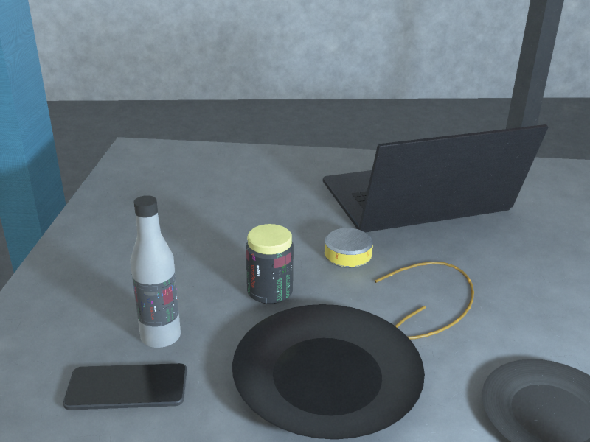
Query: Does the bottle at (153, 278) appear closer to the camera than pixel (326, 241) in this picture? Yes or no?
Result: yes
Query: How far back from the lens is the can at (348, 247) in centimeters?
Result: approx. 115.9 cm
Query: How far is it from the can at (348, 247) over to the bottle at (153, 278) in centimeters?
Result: approx. 37.4 cm
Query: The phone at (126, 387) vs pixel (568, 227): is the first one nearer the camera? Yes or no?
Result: yes
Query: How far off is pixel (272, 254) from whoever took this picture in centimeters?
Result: approx. 102.8 cm
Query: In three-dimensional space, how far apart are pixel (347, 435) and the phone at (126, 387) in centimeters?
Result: approx. 30.7 cm
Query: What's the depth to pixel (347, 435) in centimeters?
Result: approx. 82.0 cm
